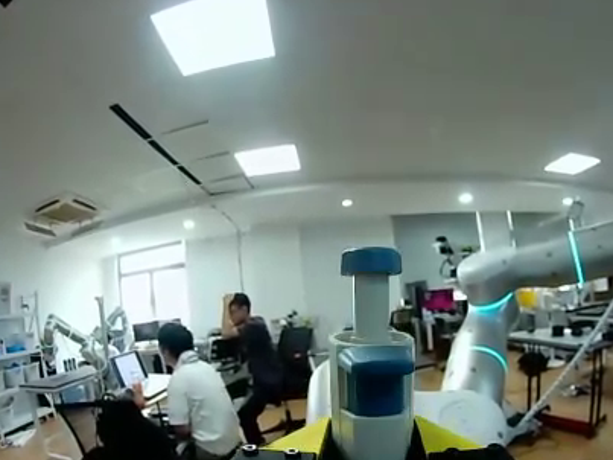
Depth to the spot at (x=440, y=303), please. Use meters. ~4.969 meters
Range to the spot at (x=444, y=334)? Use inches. ~160.1 inches
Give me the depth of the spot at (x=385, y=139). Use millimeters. ~2995 millimeters
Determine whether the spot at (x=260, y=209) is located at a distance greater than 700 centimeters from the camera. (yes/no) No
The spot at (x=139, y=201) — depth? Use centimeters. ~373.8 centimeters
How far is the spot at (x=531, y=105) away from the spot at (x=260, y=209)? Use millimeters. ~3558 millimeters
